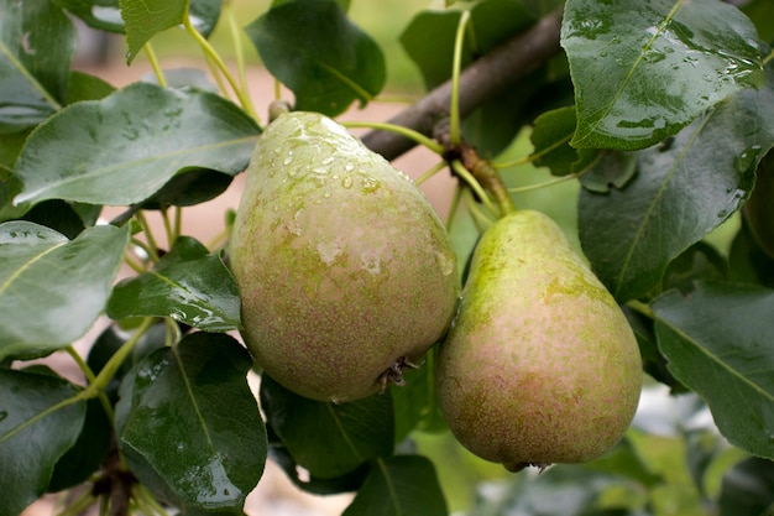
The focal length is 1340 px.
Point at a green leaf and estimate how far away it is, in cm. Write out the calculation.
Location: (132, 145)
Opposite edges: (16, 170), (254, 123)
Size in the image = √((254 − 16)² + (170 − 123)²) = 243 px
Actual size ≈ 8.1 cm
Distance = focal length × actual size / size in the image = 1340 × 8.1 / 243 = 44.7 cm
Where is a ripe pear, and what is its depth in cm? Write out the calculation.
Location: (336, 264)
Opposite edges: (297, 113), (371, 392)
Size in the image = √((371 − 297)² + (392 − 113)²) = 289 px
Actual size ≈ 8.7 cm
Distance = focal length × actual size / size in the image = 1340 × 8.7 / 289 = 40.3 cm
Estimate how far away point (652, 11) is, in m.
0.42
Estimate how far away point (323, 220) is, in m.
0.40
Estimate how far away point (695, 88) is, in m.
0.40
